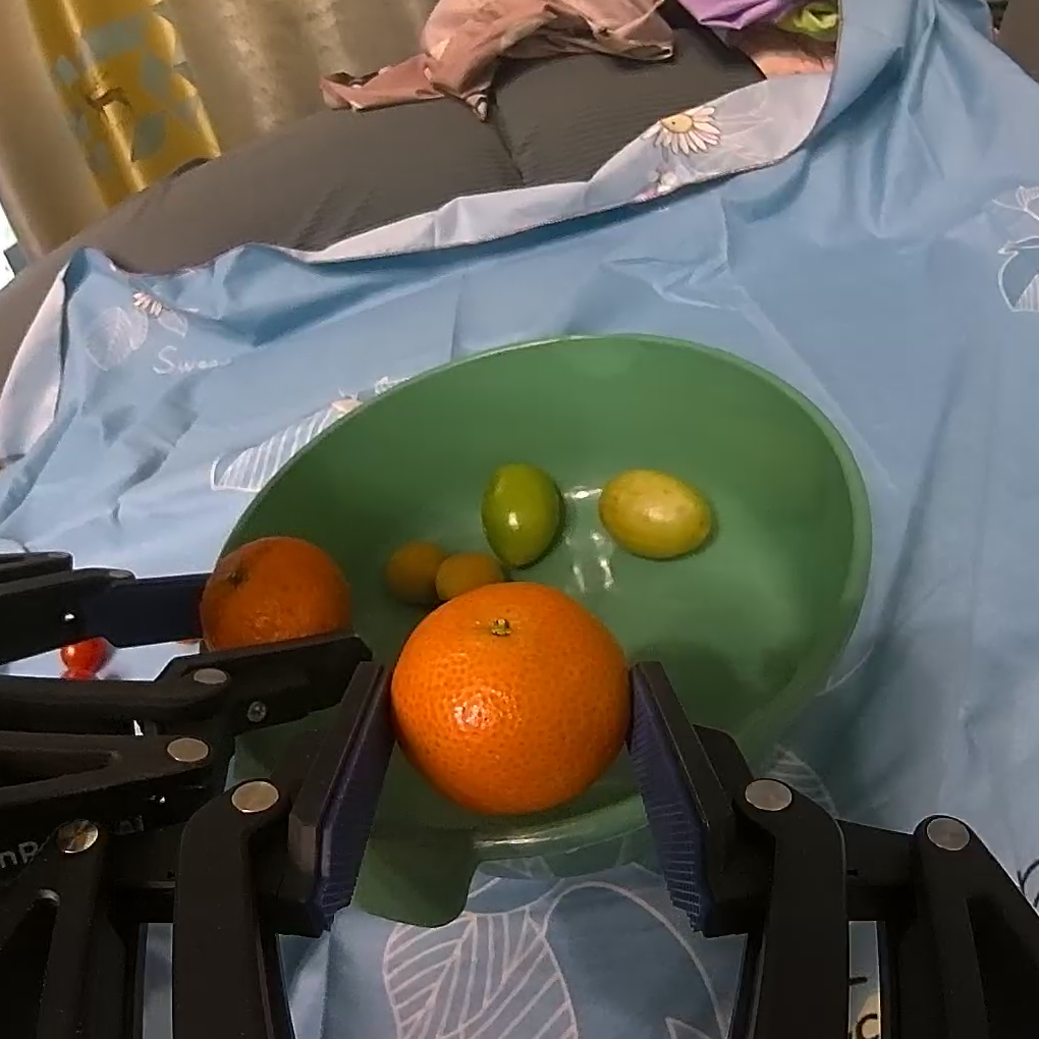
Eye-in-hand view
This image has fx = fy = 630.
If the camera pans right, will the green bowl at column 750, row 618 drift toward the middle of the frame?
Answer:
Yes
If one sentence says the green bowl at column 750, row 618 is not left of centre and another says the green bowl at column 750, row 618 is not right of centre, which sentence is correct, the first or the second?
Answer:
The first
